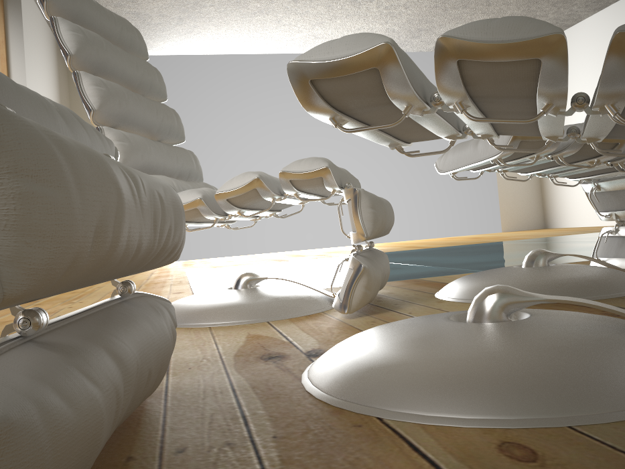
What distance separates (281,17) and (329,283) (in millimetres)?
4444

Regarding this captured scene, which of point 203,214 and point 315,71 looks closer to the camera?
point 315,71

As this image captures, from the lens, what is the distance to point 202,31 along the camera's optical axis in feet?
20.5

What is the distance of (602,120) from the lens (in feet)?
2.41

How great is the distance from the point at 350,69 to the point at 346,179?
98 cm

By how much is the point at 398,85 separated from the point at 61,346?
1.39 ft

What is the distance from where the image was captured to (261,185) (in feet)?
4.63

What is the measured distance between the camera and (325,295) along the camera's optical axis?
1.66 m

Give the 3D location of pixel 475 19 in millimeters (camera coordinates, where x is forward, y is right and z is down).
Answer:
(6625, 1847, -2426)

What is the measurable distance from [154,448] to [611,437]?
438 mm

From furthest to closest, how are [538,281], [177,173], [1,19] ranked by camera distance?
[1,19] → [177,173] → [538,281]

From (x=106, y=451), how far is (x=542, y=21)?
0.61 m

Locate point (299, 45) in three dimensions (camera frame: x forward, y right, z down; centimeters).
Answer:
(701, -15, -226)

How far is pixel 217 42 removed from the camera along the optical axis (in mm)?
6666

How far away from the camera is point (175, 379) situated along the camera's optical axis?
3.00 ft

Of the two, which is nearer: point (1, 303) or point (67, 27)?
point (1, 303)

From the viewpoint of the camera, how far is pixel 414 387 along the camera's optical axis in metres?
0.66

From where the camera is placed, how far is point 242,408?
731mm

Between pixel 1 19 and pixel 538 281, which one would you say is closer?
pixel 538 281

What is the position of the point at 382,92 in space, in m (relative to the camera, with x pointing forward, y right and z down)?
(0.67, 0.08, -0.16)

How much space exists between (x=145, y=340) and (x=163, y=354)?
0.06 meters

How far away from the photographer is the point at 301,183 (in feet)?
4.63

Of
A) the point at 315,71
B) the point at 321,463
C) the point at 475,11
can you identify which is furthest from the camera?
the point at 475,11
